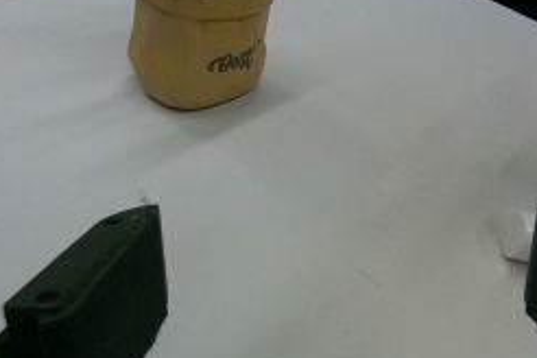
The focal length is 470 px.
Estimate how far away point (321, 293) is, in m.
0.212
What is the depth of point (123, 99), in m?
0.285
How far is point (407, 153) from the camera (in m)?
0.300
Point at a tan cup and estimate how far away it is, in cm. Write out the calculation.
Location: (195, 49)
Edge pixels: (135, 18), (265, 30)
Size in the image = √((265 − 135)² + (30 − 18)²) = 131 px
Physical size ≈ 7.3 cm
Depth = focal length × physical size ÷ size in the image = 470 × 7.3 ÷ 131 = 26.2 cm
